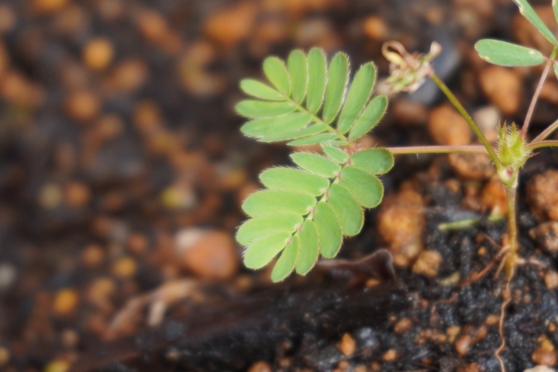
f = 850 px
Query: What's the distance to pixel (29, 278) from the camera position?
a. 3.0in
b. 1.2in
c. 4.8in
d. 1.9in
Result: c
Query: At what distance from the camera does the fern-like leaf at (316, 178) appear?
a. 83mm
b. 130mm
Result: a
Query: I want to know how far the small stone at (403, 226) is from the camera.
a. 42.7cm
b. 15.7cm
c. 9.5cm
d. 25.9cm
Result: c
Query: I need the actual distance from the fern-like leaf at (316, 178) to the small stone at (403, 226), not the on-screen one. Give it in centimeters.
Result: 1.6cm.
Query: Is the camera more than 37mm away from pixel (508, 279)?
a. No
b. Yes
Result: b
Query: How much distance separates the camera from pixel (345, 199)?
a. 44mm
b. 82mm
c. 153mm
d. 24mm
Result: b
